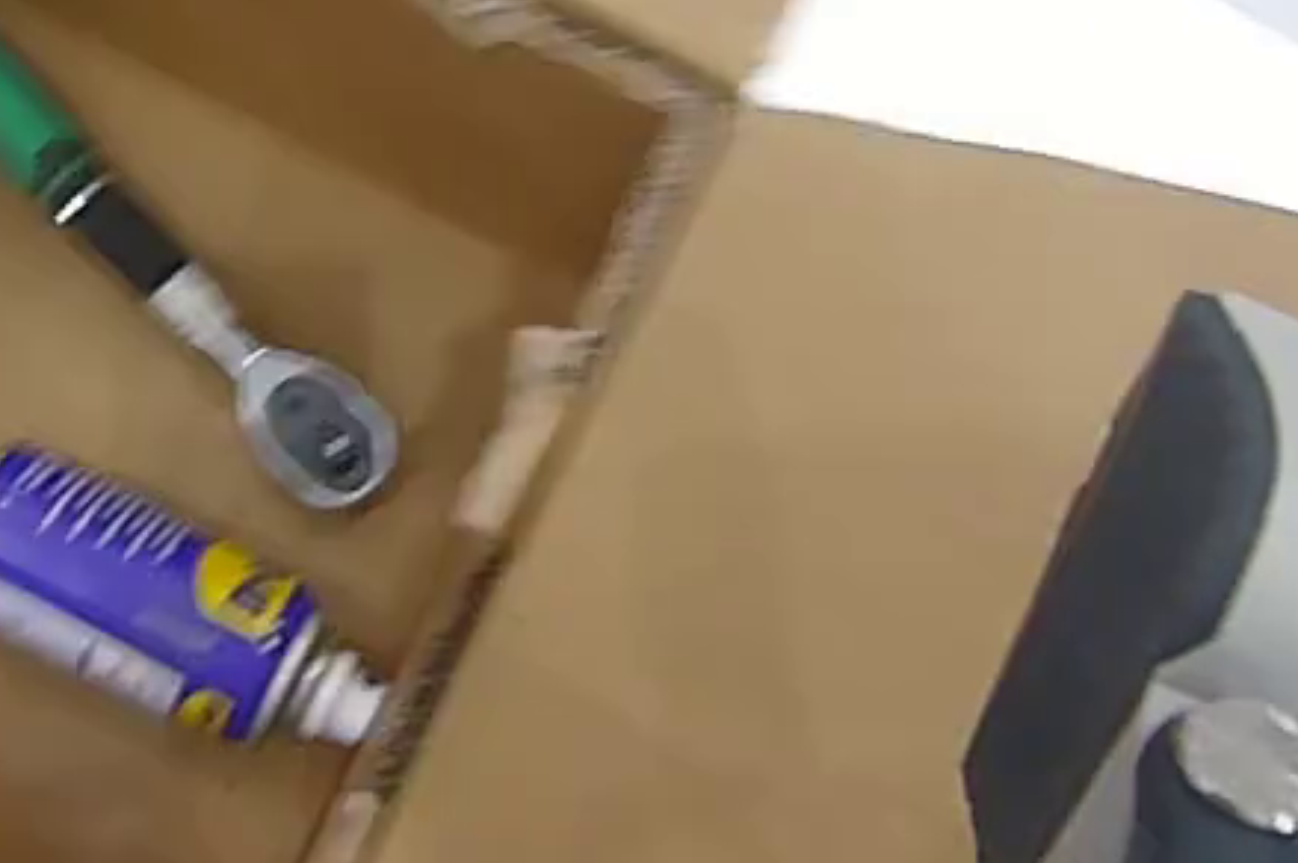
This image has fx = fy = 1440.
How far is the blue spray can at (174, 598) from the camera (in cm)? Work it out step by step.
Actual size ~ 4.4 cm
Edge pixels: (120, 703), (208, 535)
Size in pixels = sqrt((208 - 120)**2 + (703 - 535)**2) = 190 px
Depth = focal length * actual size / size in pixels = 1440 * 4.4 / 190 = 33.3 cm
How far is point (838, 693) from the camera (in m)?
0.22
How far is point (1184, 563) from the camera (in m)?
0.09
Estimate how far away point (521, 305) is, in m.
0.41
